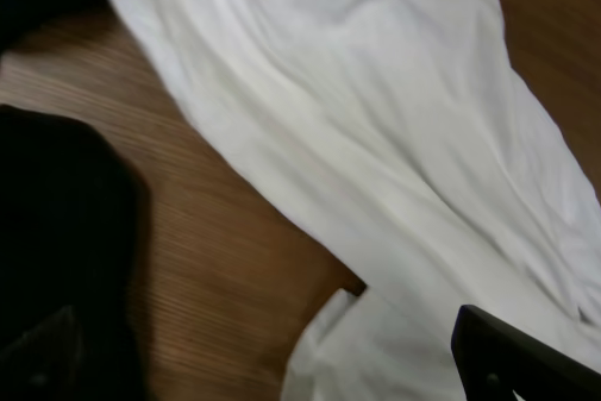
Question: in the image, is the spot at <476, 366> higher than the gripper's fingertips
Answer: No.

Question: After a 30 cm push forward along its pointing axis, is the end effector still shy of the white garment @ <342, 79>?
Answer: no

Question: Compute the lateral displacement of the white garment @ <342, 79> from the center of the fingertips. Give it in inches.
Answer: 1.9 in to the right, approximately.

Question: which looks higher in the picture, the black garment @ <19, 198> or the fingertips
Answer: In the picture, the black garment @ <19, 198> appears higher than the fingertips.

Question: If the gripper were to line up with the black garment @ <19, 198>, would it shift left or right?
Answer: Going by the photo, left.

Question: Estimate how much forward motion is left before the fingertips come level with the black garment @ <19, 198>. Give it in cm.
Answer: 9.9 cm along the approach axis.

